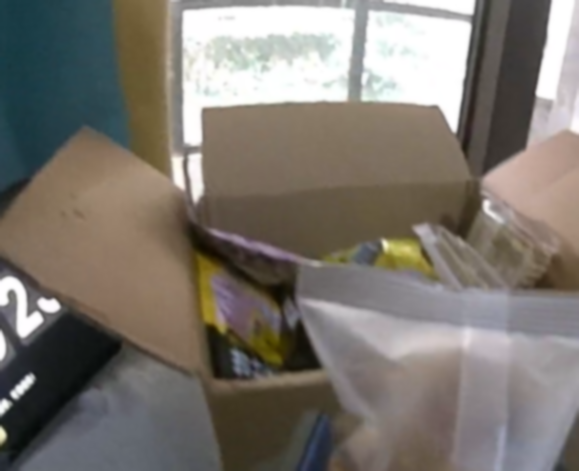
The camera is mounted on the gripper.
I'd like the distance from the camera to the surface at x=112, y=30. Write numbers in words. Thirty centimetres.
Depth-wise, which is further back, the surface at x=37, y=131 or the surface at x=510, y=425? The surface at x=37, y=131.
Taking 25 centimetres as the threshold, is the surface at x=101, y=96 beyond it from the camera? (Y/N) Y.
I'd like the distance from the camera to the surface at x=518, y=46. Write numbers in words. Forty-four centimetres.
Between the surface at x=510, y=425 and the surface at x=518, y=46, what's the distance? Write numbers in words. Forty-nine centimetres.
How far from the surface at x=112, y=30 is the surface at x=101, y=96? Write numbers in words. Five centimetres.
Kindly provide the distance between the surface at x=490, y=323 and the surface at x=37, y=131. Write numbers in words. Thirty-six centimetres.
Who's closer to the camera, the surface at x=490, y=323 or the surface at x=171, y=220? The surface at x=490, y=323.
